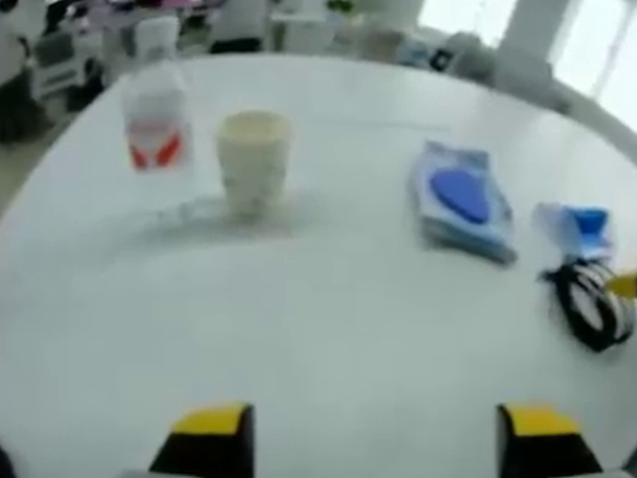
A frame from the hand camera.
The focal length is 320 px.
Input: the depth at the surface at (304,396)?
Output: I'd estimate 6.7 inches.
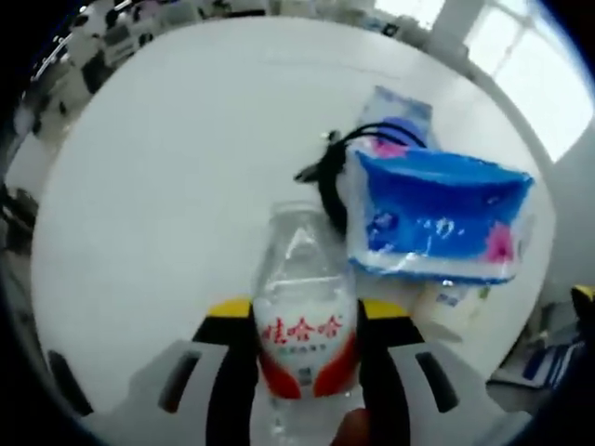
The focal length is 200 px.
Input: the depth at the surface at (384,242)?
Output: I'd estimate 4.4 inches.
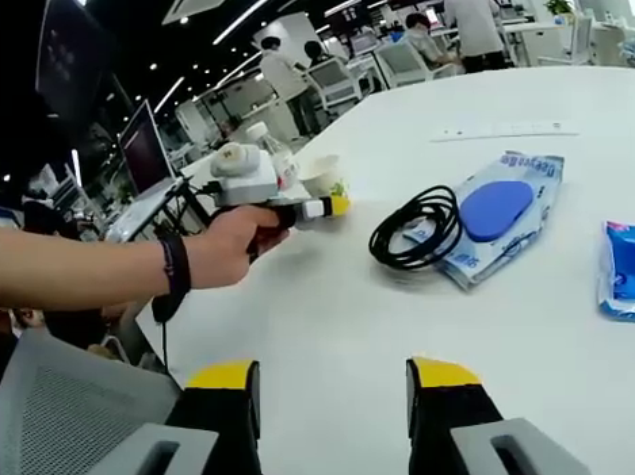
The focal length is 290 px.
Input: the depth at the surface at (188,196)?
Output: I'd estimate 34.3 inches.
